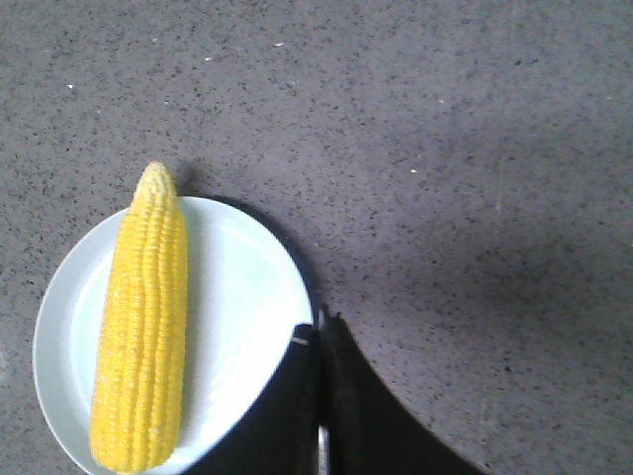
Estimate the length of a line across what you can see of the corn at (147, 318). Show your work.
Physical size ≈ 4.6 cm
Endpoints: (104, 315), (185, 321)
Apparent size = sqrt((185 - 104)^2 + (321 - 315)^2) = 81 px
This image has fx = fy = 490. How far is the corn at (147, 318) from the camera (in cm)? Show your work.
Depth = focal length * physical size / apparent size = 490 * 4.6 / 81 = 27.8 cm
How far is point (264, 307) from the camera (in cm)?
30.6
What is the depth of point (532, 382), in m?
0.282
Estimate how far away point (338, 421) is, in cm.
7.5
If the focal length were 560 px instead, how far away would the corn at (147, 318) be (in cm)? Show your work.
Depth = focal length * physical size / apparent size = 560 * 4.6 / 81 = 31.8 cm
